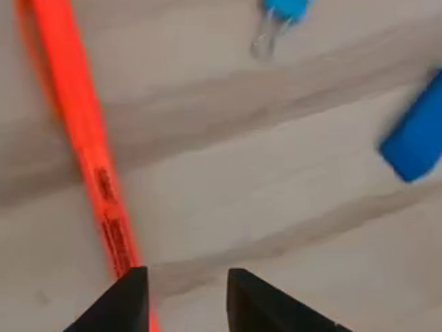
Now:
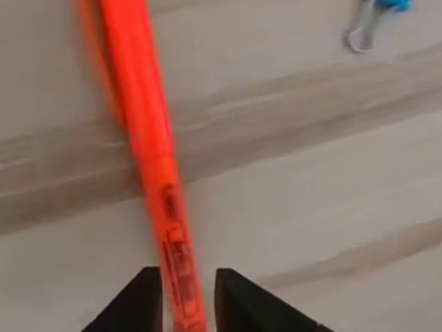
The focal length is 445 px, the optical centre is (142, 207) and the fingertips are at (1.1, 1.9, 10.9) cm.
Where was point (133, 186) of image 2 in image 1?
[73, 176]
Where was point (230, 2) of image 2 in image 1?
[150, 21]
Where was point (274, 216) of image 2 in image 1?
[205, 202]
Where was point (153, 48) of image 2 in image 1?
[83, 57]
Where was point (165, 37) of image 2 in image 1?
[96, 51]
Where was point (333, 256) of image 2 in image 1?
[264, 236]
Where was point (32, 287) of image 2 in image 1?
out of view
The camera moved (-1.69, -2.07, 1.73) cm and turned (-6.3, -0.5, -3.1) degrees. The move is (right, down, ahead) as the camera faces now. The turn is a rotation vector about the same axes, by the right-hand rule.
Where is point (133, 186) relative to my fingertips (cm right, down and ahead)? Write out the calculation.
In image 1: (73, 176)
Lens distortion: small
With the camera's turn undone = (73, 176) rotated by (6.3, 0.5, 3.1) degrees = (79, 123)
Disparity in y = 123 - 186 = -63 px
Pixels from centre = 123 - 207 = -84 px
Depth = (focal length * move down - pixels from centre * move ahead) / disparity = (445 * (-2.07) - (-84) * 1.73) / (-63) = (-921.15 - (-145.32)) / (-63) = -775.83 / (-63) = 12.3 cm
Right of the camera = (x - centre x) * depth / focal length = (133 - 142) * 12.3 / 445 = -0.2 cm
Down from the camera = (y - centre y) * depth / focal length = (186 - 207) * 12.3 / 445 = -0.6 cm
Offset = (right, down, depth) - fingertips = (-0.2, -0.6, 12.3) - (1.1, 1.9, 10.9) = (-1.3, -2.5, 1.4) cm
Is that point where the fingertips would close? no
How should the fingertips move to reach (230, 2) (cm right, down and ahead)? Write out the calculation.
In image 1: (150, 21)
Lens distortion: small
With the camera's turn undone = (150, 21) rotated by (6.3, 0.5, 3.1) degrees = (166, -39)
Disparity in x = 166 - 230 = -64 px
Pixels from centre = 166 - 142 = 24 px
Depth = (focal length * move right - pixels from centre * move ahead) / disparity = (445 * (-1.69) - 24 * 1.73) / (-64) = (-752.05 - 41.52) / (-64) = -793.57 / (-64) = 12.4 cm
Right of the camera = (x - centre x) * depth / focal length = (230 - 142) * 12.4 / 445 = 2.5 cm
Down from the camera = (y - centre y) * depth / focal length = (2 - 207) * 12.4 / 445 = -5.7 cm
Offset = (right, down, depth) - fingertips = (2.5, -5.7, 12.4) - (1.1, 1.9, 10.9) = (1.4, -7.6, 1.5) cm
Is that point where the fingertips would close? no
